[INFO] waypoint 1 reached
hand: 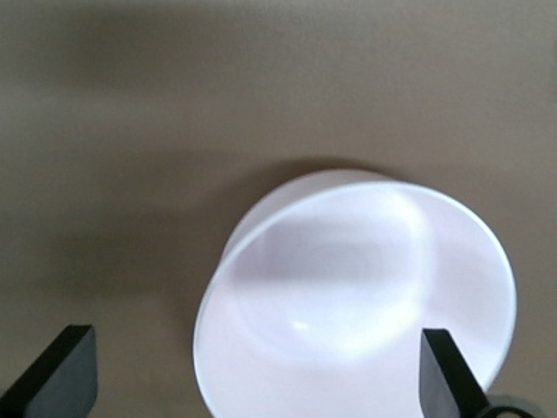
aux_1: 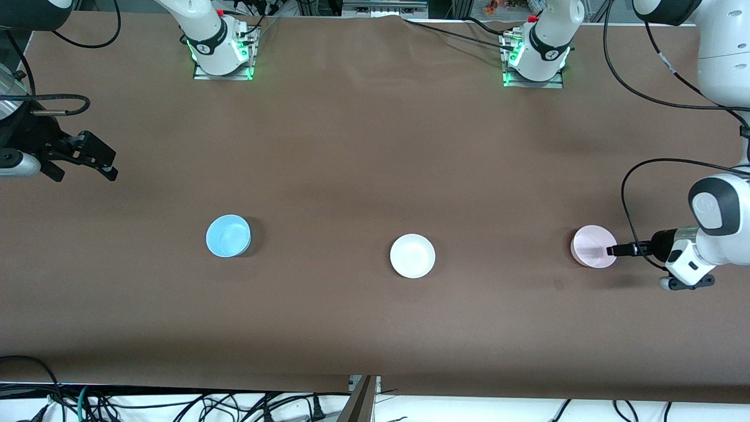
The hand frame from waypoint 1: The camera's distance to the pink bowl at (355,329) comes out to 0.245 meters.
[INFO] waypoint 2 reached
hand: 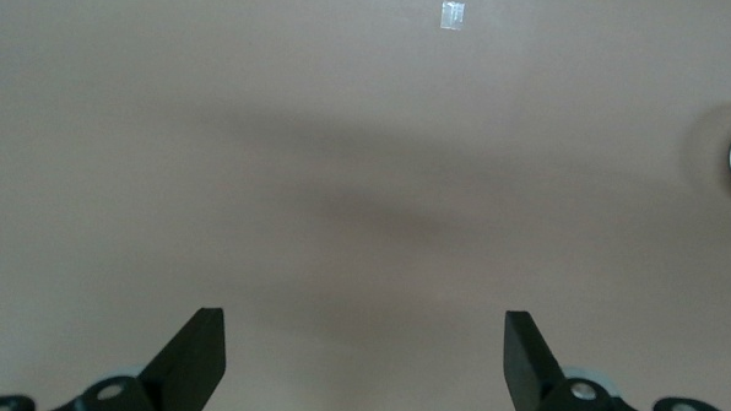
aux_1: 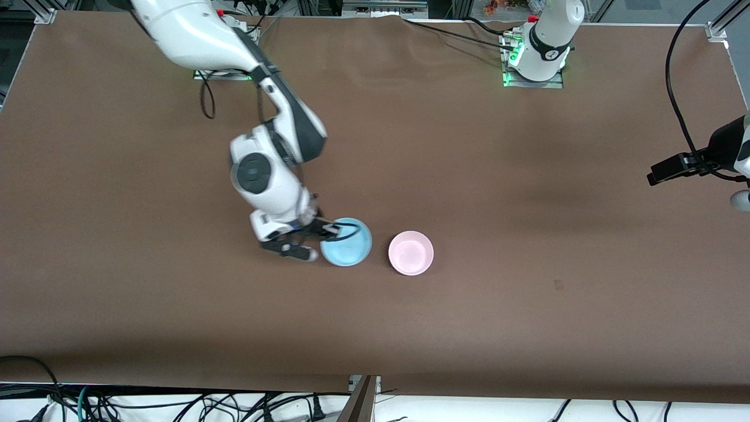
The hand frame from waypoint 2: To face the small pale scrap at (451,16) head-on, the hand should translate 0.073 meters to the right and 0.169 meters up.
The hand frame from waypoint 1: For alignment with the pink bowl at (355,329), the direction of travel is right.
